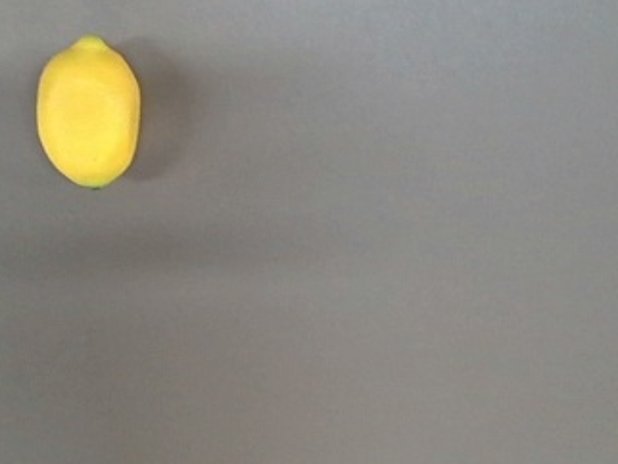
1. The lemon at (87, 83) — how long is it, in metres?
0.089
2. Tell me the width of the lemon at (87, 83) in the real world. (Unit: metres)
0.059
